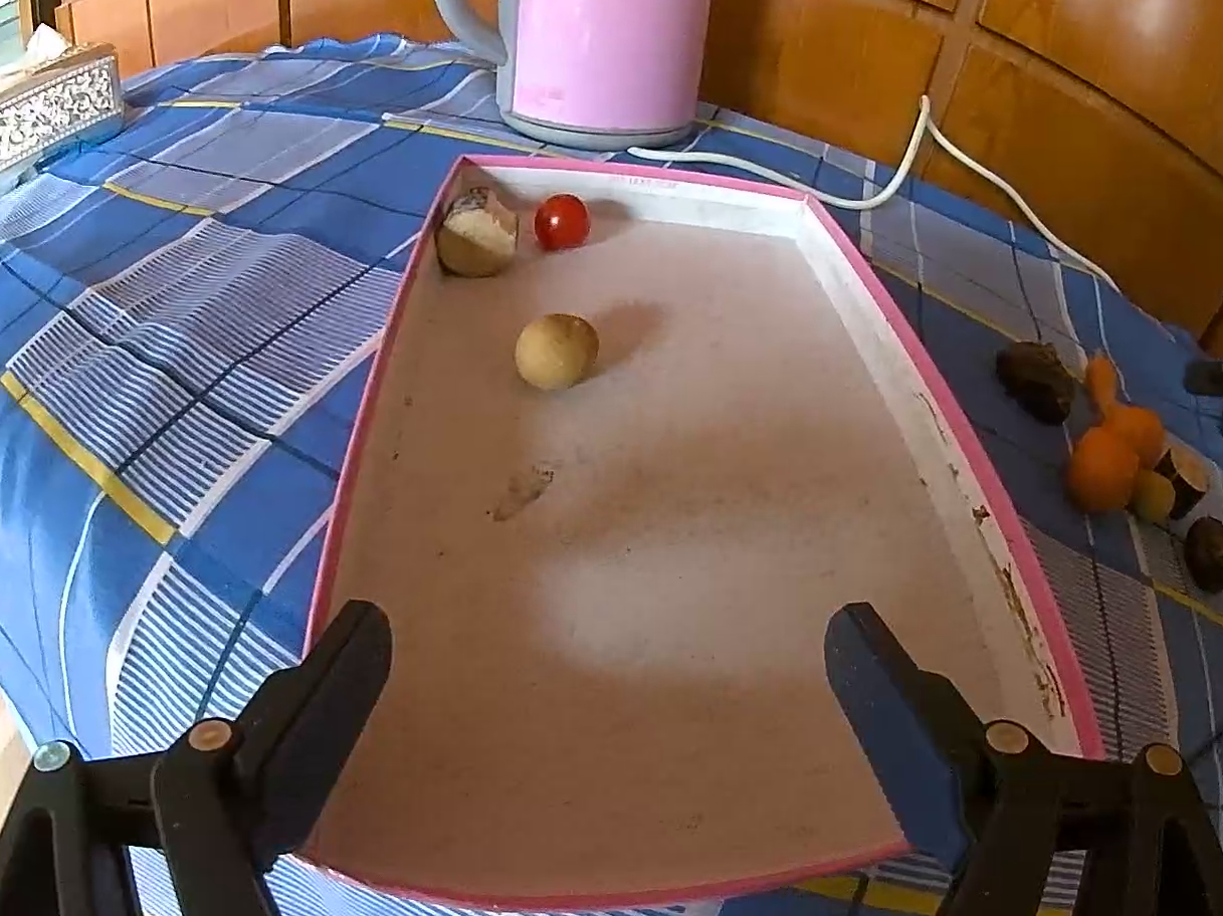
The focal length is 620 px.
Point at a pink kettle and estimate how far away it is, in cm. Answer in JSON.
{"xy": [597, 45], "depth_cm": 32.5}
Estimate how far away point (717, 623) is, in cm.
15.4
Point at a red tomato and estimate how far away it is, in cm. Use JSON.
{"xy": [563, 217], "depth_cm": 26.0}
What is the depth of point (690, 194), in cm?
29.5
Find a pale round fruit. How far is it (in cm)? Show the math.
Pixel: (558, 349)
Edge pixels: (515, 352), (597, 352)
Size in the image = 597 - 515 = 82 px
Real size ≈ 2.6 cm
Depth = focal length × real size / size in the image = 620 × 2.6 / 82 = 19.7 cm
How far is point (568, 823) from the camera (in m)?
0.11
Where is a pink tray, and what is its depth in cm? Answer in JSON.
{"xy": [608, 576], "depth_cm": 16.0}
